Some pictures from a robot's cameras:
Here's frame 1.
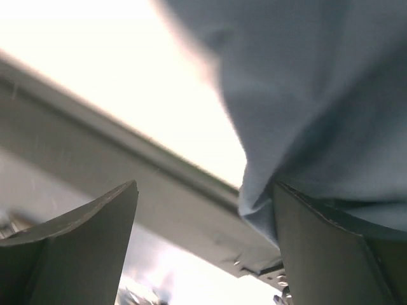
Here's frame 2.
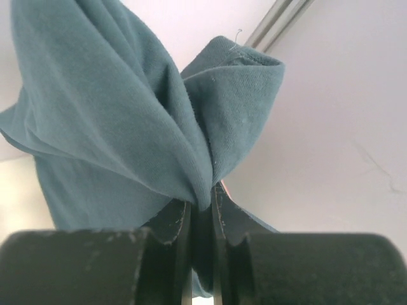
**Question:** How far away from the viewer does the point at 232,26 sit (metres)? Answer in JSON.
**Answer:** {"estimate_m": 0.358}

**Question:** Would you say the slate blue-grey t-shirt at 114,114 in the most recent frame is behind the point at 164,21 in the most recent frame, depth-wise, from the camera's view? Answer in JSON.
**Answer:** {"estimate": false}

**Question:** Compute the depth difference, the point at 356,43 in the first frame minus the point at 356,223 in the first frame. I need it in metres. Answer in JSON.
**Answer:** {"estimate_m": 0.023}

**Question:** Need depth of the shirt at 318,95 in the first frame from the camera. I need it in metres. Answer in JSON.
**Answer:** {"estimate_m": 0.123}

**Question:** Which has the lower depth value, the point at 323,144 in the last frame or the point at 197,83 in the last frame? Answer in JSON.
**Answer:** {"estimate": "point at 197,83 in the last frame"}

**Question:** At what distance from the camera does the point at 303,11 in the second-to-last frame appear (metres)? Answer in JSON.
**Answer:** {"estimate_m": 0.102}

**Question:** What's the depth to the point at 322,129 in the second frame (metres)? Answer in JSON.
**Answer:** {"estimate_m": 0.367}

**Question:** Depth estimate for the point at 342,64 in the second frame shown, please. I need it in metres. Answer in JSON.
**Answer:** {"estimate_m": 0.323}

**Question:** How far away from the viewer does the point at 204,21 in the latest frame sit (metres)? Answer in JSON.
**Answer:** {"estimate_m": 0.325}

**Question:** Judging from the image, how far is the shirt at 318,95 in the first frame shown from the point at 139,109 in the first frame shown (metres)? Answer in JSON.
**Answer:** {"estimate_m": 0.118}

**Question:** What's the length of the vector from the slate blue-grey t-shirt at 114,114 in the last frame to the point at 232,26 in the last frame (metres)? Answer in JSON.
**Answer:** {"estimate_m": 0.307}

